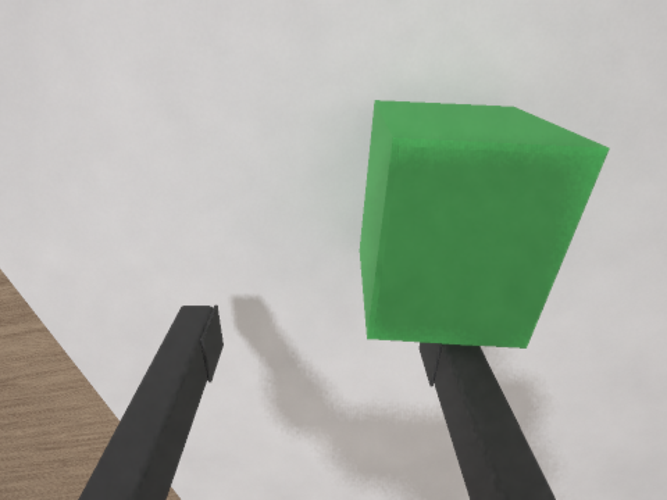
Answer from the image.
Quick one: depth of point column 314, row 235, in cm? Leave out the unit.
14.0
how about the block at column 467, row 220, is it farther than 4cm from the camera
yes
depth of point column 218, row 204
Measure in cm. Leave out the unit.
13.4
